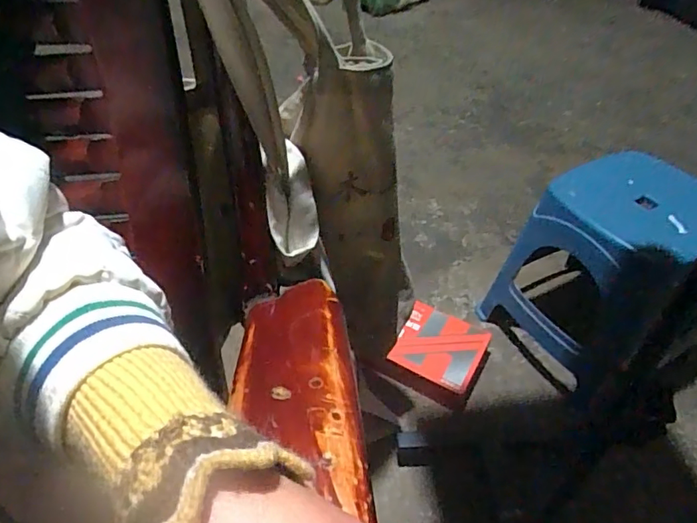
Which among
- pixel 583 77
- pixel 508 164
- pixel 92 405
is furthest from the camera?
pixel 583 77

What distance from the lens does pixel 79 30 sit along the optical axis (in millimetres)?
386

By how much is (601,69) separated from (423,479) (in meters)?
1.64

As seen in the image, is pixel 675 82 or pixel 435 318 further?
pixel 675 82

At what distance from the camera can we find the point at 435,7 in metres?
2.38

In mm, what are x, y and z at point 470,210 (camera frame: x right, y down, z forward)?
(314, -131, 1301)

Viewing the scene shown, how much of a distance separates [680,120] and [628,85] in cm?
23.3

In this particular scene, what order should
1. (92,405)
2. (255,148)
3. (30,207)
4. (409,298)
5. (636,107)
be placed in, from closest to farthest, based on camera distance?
(92,405) < (30,207) < (255,148) < (409,298) < (636,107)

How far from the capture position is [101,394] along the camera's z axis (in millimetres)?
195

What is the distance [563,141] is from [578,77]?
0.45m

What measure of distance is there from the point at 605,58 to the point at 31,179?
6.761 ft

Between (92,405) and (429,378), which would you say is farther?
(429,378)

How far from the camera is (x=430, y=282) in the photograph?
3.651 feet

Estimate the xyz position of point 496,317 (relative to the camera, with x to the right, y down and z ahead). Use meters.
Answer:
(0.301, 0.114, 1.027)

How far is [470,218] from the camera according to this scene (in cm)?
127.6

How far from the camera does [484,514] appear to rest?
0.74m

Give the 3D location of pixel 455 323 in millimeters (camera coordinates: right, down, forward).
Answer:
(203, 118, 955)

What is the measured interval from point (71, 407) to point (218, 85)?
0.882ft

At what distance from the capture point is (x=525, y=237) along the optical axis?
886 mm

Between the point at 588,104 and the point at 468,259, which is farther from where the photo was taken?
the point at 588,104

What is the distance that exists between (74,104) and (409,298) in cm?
48.8

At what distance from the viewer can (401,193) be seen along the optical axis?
135.9 cm

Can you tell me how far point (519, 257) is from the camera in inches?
36.14
